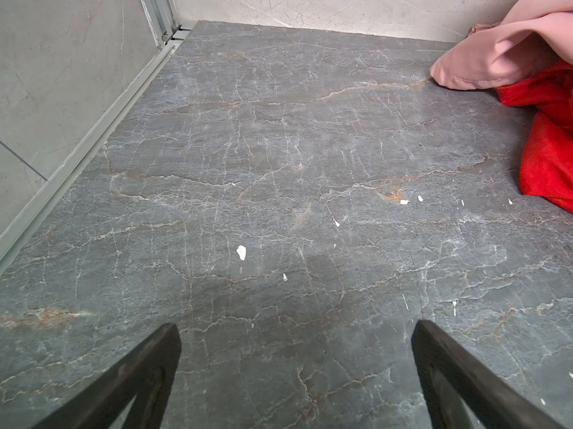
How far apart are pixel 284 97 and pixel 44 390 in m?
0.267

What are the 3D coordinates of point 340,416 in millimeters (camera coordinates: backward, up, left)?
(-123, -94, -27)

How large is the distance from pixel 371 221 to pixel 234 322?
0.373 feet

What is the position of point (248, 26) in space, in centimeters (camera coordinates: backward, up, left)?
(-34.7, 25.8, 5.6)

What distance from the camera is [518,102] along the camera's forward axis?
0.772ft

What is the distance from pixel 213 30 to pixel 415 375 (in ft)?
1.409

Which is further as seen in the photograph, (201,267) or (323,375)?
(201,267)

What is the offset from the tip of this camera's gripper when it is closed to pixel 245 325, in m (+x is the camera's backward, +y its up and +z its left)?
(-0.049, -0.013, 0.027)

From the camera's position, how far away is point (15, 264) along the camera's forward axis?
0.549 ft

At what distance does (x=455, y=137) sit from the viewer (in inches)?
8.75

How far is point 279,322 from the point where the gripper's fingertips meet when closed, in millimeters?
51

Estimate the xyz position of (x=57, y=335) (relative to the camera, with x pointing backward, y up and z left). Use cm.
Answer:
(-14.5, -6.4, 13.0)

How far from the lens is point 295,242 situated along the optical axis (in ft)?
0.560

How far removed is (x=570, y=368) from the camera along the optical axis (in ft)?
0.423

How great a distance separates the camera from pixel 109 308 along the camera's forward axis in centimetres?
15.2

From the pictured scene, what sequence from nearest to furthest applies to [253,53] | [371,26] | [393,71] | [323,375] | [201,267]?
[323,375] < [201,267] < [393,71] < [253,53] < [371,26]

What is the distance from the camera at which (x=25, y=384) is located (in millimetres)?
134

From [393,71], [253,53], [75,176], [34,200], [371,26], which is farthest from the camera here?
[371,26]

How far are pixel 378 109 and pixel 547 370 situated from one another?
222 millimetres

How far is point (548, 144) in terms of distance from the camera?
0.186m

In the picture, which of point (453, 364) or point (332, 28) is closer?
point (453, 364)

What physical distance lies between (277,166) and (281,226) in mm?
55

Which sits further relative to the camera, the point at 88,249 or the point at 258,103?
the point at 258,103

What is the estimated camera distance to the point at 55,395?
0.131 m

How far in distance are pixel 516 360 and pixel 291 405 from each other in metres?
0.126

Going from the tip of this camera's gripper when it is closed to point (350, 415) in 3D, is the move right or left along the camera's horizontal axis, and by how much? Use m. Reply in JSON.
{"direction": "right", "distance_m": 0.029}

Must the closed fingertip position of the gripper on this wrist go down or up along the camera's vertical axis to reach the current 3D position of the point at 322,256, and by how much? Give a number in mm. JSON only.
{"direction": "up", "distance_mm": 21}
